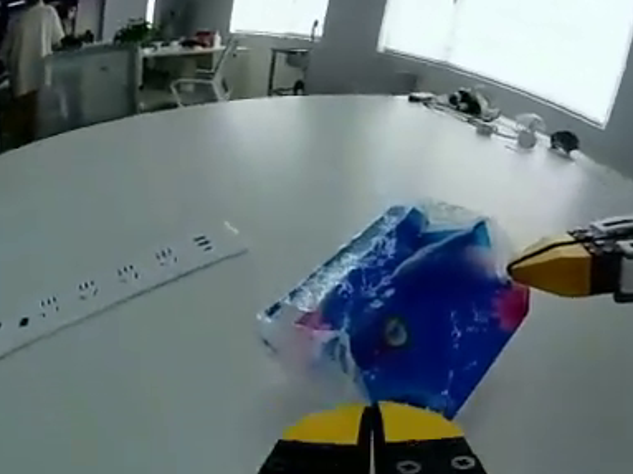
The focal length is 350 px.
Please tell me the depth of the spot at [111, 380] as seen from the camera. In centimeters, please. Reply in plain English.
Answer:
The camera sees the spot at [111, 380] at a depth of 19.3 cm.
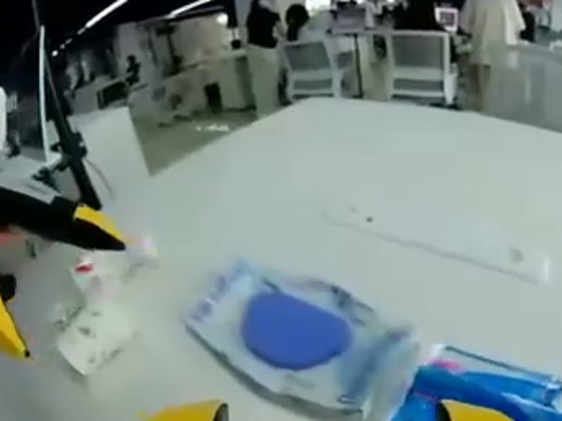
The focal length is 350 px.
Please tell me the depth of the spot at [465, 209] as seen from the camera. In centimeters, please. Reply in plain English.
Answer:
The camera sees the spot at [465, 209] at a depth of 43.4 cm.
